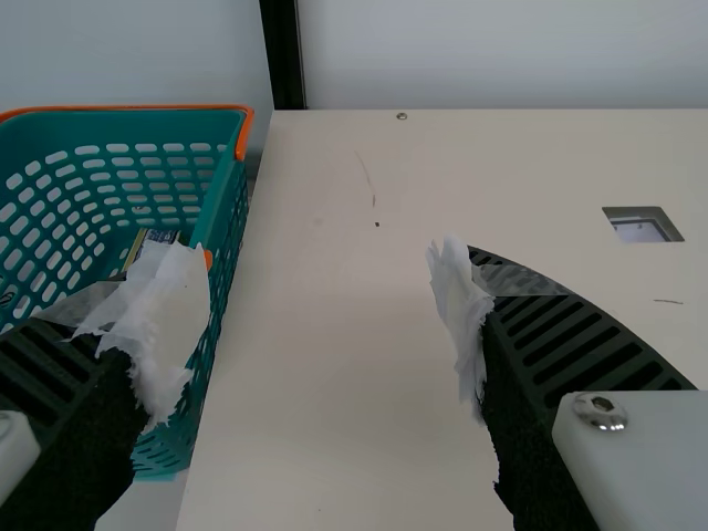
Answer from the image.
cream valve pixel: No cream valve visible.
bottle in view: N.
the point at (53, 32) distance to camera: 551 millimeters.
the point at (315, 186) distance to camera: 468 millimeters.
